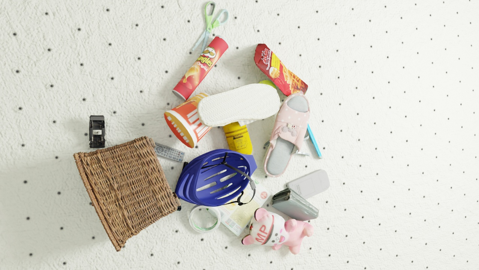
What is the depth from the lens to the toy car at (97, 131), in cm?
90.9
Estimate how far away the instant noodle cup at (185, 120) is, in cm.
96.9
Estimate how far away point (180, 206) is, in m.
0.988
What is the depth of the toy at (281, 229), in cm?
106.8
